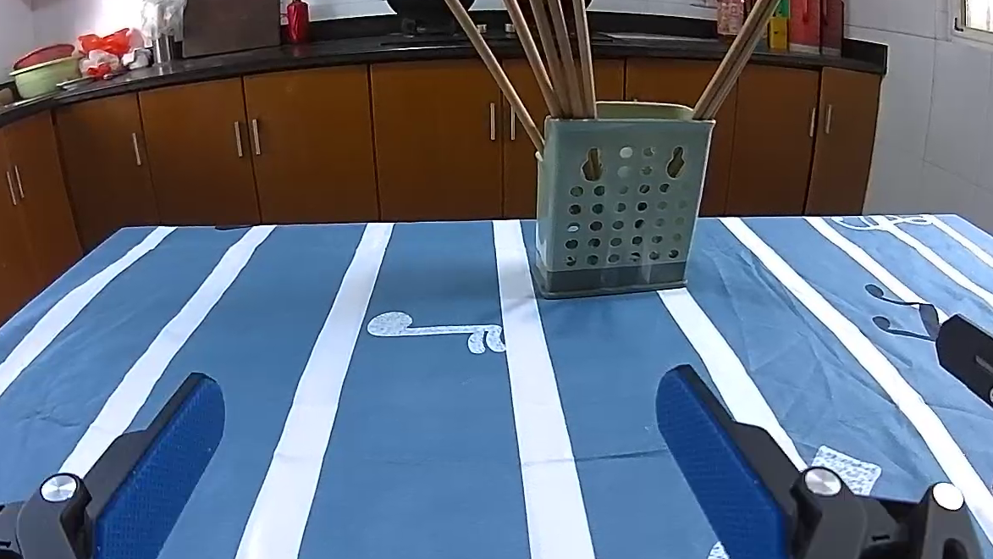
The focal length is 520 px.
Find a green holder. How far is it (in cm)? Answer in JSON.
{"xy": [619, 180], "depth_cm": 36.6}
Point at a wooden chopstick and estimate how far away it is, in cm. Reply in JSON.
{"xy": [482, 47], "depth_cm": 32.5}
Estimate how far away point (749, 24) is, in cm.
29.5
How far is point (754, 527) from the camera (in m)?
0.063
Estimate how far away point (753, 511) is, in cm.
6.5
